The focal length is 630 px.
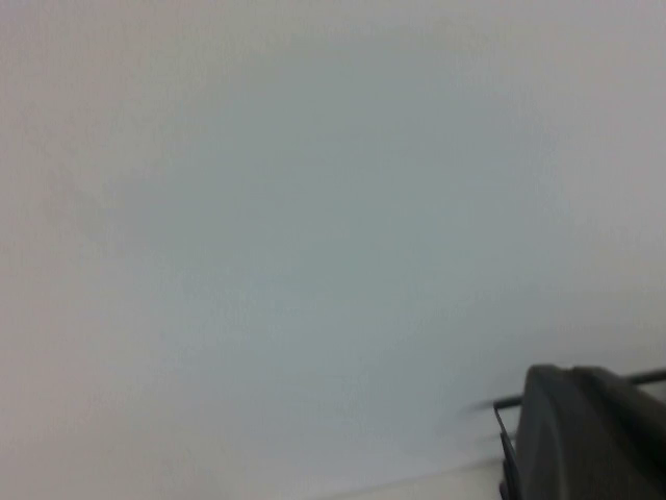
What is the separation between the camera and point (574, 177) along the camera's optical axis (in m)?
0.441

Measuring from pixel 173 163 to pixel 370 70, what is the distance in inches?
5.22

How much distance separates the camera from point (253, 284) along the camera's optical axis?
470 mm

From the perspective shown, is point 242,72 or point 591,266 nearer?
point 242,72

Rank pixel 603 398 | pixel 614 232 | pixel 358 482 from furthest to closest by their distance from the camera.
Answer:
1. pixel 358 482
2. pixel 614 232
3. pixel 603 398

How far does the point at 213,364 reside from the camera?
0.519m

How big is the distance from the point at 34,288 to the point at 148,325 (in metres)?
0.082

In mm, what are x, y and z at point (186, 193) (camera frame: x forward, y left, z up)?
(405, 91, 45)

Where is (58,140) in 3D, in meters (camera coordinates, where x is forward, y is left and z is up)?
(0.372, 0.158, 0.072)

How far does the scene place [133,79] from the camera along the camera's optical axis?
35.5 cm

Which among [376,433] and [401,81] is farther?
[376,433]

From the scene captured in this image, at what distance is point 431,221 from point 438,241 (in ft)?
0.069

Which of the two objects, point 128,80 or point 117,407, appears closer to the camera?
point 128,80

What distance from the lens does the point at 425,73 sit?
1.231 feet

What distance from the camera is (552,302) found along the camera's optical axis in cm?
52.9

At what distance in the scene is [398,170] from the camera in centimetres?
41.7

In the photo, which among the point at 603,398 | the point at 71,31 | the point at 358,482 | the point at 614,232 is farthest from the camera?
the point at 358,482

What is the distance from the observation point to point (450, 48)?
367mm

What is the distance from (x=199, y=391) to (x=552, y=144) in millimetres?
337

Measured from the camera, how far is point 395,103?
38.5cm

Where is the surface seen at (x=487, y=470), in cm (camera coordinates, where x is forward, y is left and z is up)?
(73.6, -18.3, -23.9)

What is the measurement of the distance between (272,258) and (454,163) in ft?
0.471

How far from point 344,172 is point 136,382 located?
0.247 metres
